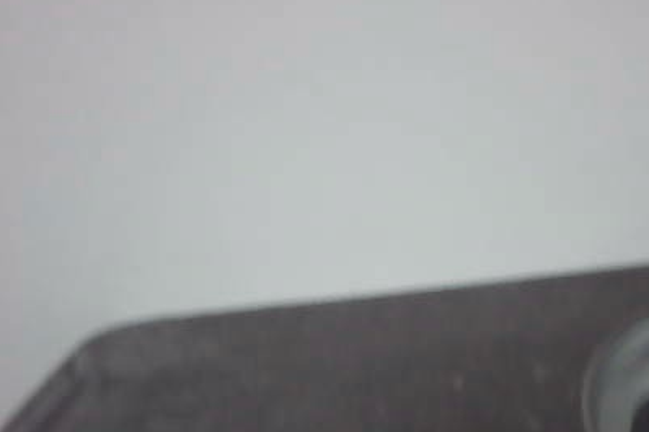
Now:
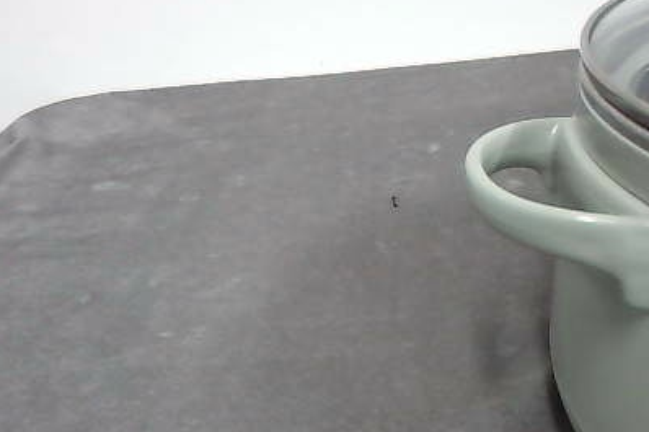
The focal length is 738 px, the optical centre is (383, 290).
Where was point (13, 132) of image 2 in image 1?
[74, 366]
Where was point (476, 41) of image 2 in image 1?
[492, 267]
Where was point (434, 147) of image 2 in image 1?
[459, 381]
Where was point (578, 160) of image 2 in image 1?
out of view
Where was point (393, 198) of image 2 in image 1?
out of view
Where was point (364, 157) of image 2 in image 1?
[394, 392]
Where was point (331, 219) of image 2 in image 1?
out of view
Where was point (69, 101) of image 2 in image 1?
[123, 326]
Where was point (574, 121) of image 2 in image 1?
out of view
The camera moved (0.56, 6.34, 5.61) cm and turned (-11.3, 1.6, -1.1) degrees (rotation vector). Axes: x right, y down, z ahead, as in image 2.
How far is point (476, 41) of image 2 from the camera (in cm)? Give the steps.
Same point in image 1: (492, 267)
Lens distortion: small
Without the rotation = (492, 267) rotated by (11.3, -1.6, 1.1) degrees = (475, 121)
Parallax in y = 121 - 41 = 80 px
Pixels from centre = 121 - 290 = -169 px
Depth = (focal length * move down - pixels from centre * move ahead) / parallax = (738 * 6.34 - (-169) * 5.61) / 80 = (4678.92 - (-948.09)) / 80 = 5627.01 / 80 = 70.3 cm
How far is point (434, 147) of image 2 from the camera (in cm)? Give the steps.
Same point in image 1: (459, 381)
Lens distortion: small
Without the rotation = (459, 381) rotated by (11.3, -1.6, 1.1) degrees = (437, 236)
Parallax in y = 236 - 147 = 89 px
Pixels from centre = 236 - 290 = -54 px
Depth = (focal length * move down - pixels from centre * move ahead) / parallax = (738 * 6.34 - (-54) * 5.61) / 89 = (4678.92 - (-302.94)) / 89 = 4981.86 / 89 = 56.0 cm
